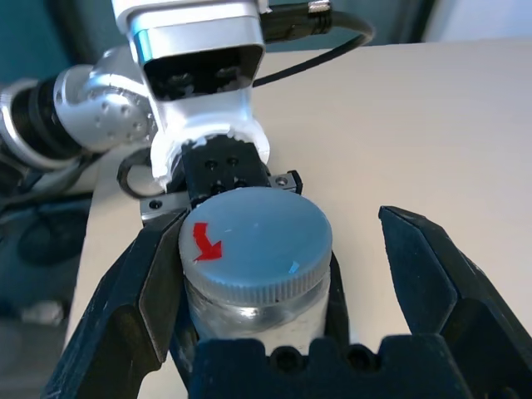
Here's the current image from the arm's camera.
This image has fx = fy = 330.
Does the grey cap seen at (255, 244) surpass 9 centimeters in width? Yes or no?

No

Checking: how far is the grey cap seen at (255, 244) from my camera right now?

10.3 centimeters.

